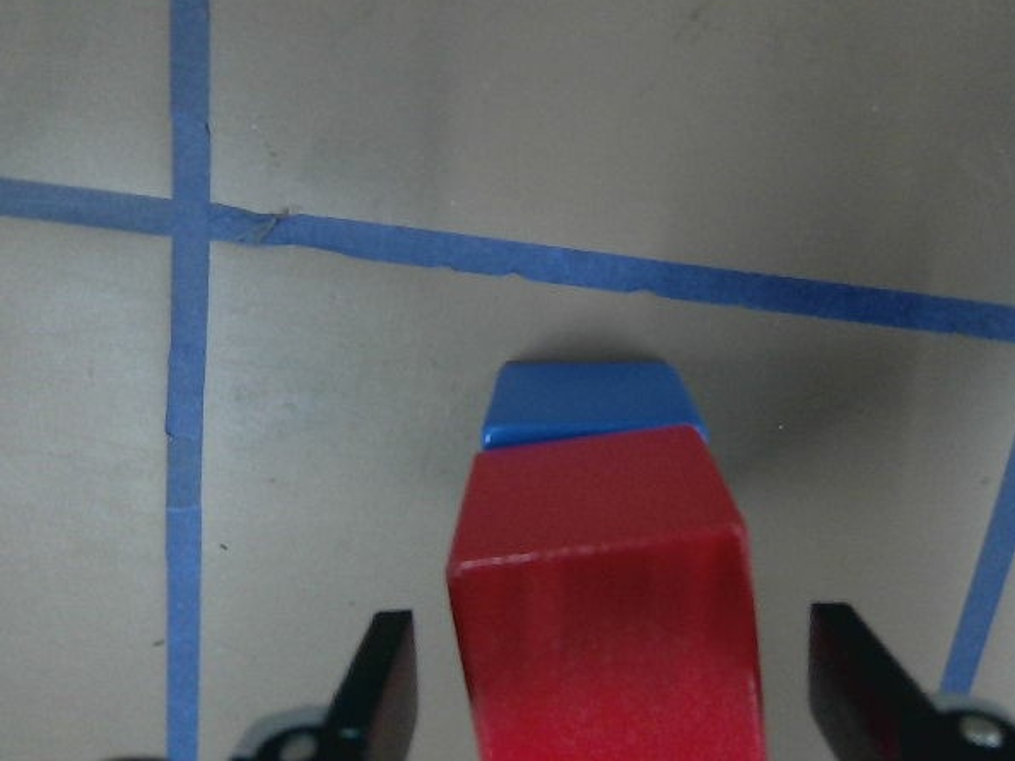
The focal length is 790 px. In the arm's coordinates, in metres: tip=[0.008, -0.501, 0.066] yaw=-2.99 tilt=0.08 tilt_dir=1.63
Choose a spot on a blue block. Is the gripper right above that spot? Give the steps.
Blue block: pixel (592, 402)
Going straight down, the gripper lands at: (608, 636)
Offset right in the picture ≈ -0.001 m
Offset up in the picture ≈ 0.040 m
Picture right, in the arm's axes = (cos(yaw), sin(yaw)) = (cos(-2.99), sin(-2.99)) = (-0.989, -0.151)
Picture up, in the arm's axes = (-sin(yaw), cos(yaw)) = (0.151, -0.989)
Move = offset right × picture right + offset up × picture up = -0.001 × (-0.989, -0.151) + 0.040 × (0.151, -0.989) = (0.007, -0.039) m
Target = tip + move = (0.008, -0.501) + (0.007, -0.039) = (0.015, -0.540) m
Length of the move = √(0.007² + (-0.039)²) = 0.040 m
Lined up (within 0.02 m)? 0.040 ≥ 0.02, so no
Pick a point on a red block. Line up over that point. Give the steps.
Red block: pixel (598, 597)
Going straight down, the gripper lands at: (608, 636)
Offset right in the picture ≈ -0.004 m
Offset up in the picture ≈ 0.023 m
Picture right, in the arm's axes = (cos(yaw), sin(yaw)) = (cos(-2.99), sin(-2.99)) = (-0.989, -0.151)
Picture up, in the arm's axes = (-sin(yaw), cos(yaw)) = (0.151, -0.989)
Move = offset right × picture right + offset up × picture up = -0.004 × (-0.989, -0.151) + 0.023 × (0.151, -0.989) = (0.007, -0.022) m
Target = tip + move = (0.008, -0.501) + (0.007, -0.022) = (0.015, -0.523) m
Length of the move = √(0.007² + (-0.022)²) = 0.023 m
Already lined up (within 0.02 m)? 0.023 ≥ 0.02, so no
